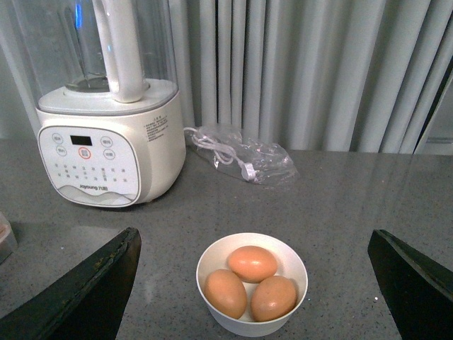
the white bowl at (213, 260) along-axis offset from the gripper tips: 16.1 cm
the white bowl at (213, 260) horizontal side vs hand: left
